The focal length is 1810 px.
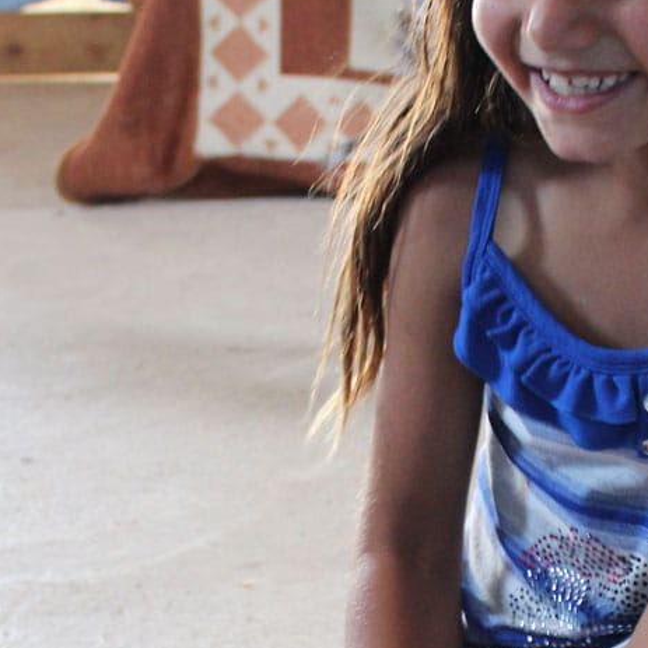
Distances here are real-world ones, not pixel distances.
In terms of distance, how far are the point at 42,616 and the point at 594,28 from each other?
2.37 ft

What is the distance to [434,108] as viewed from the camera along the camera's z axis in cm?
102

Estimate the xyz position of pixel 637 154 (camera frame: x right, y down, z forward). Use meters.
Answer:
(0.16, -0.09, 0.95)

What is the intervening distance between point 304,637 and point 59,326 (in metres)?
0.80

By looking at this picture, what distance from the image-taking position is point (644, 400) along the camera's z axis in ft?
2.98

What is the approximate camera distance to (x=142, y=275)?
2232 millimetres

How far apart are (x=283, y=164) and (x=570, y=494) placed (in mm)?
1648

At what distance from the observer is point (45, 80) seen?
3.36 meters

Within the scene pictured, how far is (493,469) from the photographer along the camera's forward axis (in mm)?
1008

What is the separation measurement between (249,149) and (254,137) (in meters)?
0.02

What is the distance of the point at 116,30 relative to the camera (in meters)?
3.38

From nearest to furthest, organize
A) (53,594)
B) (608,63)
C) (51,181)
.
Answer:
(608,63)
(53,594)
(51,181)

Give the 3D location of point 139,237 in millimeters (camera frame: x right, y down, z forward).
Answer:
(-239, -111, 2399)

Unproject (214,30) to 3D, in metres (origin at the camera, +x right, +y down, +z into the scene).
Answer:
(-0.15, -0.41, 2.57)

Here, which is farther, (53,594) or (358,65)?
(358,65)

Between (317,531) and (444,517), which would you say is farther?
(317,531)

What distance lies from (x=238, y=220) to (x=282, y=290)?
1.11 ft

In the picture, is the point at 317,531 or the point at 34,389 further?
the point at 34,389

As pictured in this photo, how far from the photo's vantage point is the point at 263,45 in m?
2.57

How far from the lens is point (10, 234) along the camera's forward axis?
241 centimetres

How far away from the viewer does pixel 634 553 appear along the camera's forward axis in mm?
932

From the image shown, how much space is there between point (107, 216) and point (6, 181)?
0.25 metres

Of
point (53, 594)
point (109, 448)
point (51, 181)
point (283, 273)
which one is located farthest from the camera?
point (51, 181)
